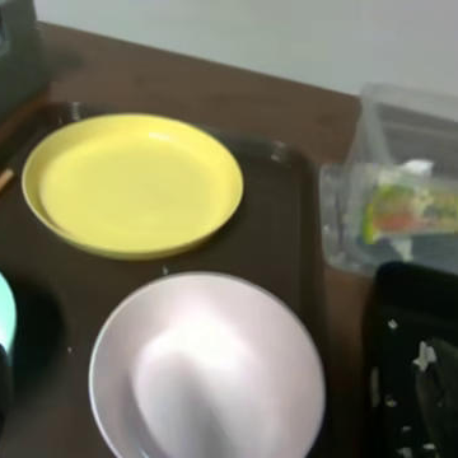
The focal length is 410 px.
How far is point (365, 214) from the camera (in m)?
0.330
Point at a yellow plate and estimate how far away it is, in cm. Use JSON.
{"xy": [135, 180], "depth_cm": 37.6}
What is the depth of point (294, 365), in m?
0.227
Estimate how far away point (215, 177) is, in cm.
38.3
